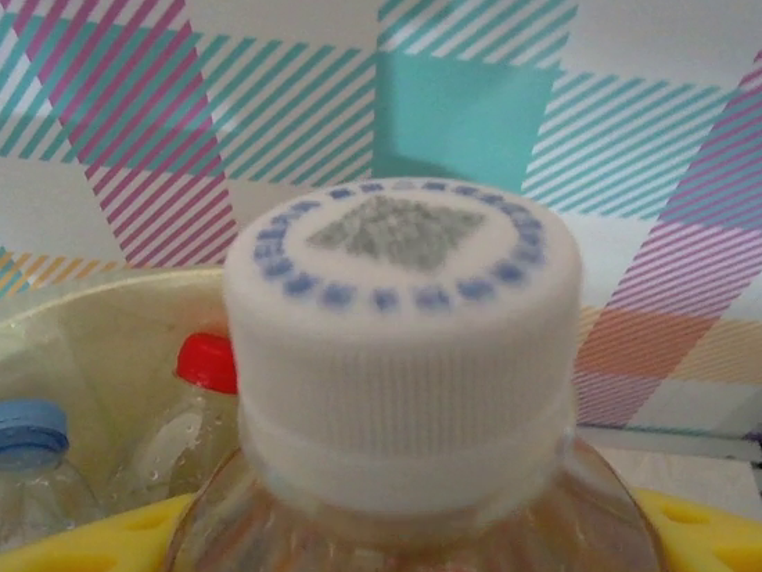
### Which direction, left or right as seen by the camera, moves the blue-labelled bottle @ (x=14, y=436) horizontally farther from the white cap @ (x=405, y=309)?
left

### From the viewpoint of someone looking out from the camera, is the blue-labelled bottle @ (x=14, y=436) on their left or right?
left

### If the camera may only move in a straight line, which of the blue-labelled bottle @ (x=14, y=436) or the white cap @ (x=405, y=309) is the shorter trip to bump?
the white cap

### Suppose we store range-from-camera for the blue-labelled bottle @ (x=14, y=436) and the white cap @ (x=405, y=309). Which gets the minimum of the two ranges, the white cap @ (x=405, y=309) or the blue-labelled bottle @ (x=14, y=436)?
the white cap

